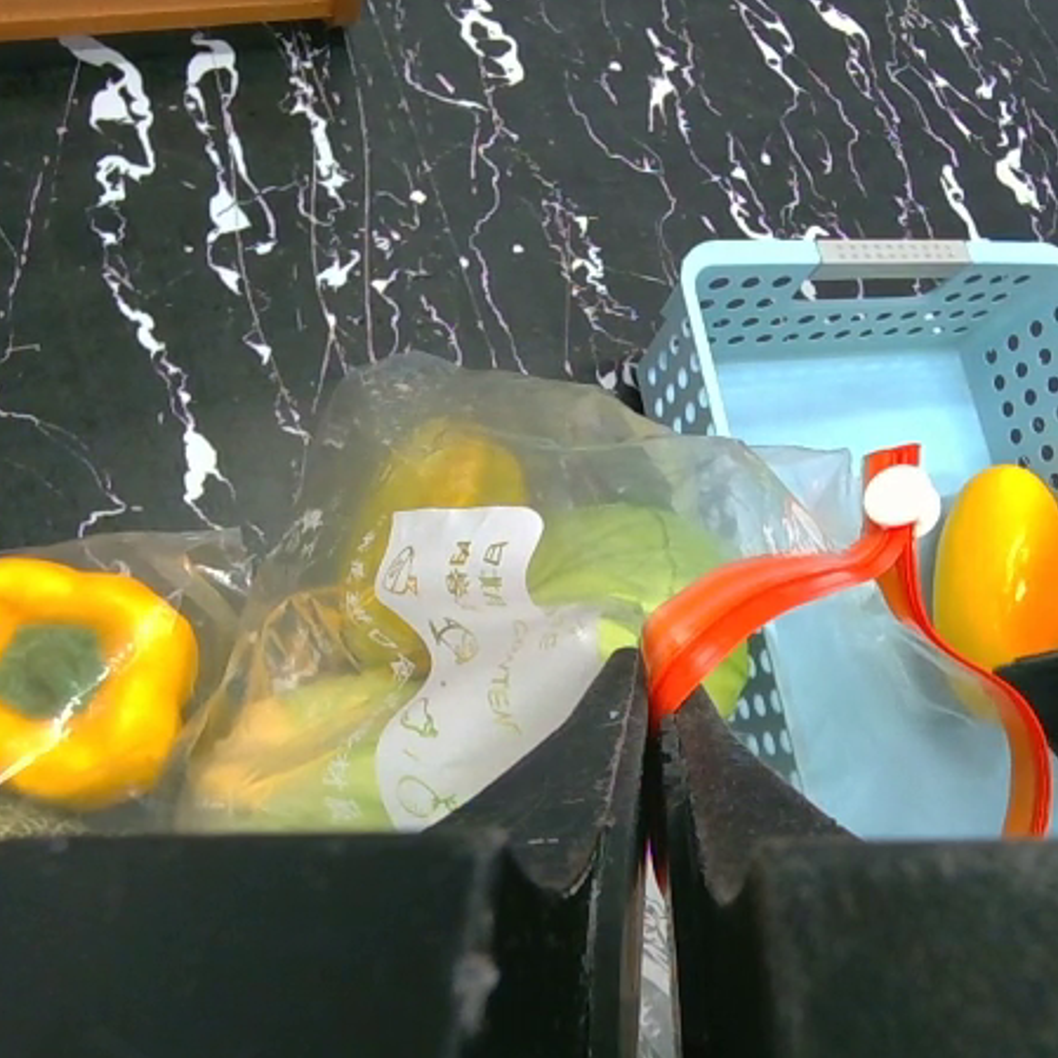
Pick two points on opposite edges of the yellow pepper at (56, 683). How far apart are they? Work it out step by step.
True size ≈ 6.4 cm
Opposite edges: (39, 800), (73, 570)
Size in pixels = √((73 − 39)² + (800 − 570)²) = 232 px
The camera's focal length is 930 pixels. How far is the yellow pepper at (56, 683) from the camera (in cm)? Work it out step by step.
Distance = focal length × true size ÷ size in pixels = 930 × 6.4 ÷ 232 = 25.7 cm
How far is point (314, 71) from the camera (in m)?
0.41
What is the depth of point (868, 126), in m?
0.52
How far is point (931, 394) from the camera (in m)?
0.48
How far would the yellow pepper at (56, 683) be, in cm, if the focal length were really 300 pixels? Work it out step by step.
Distance = focal length × true size ÷ size in pixels = 300 × 6.4 ÷ 232 = 8.3 cm
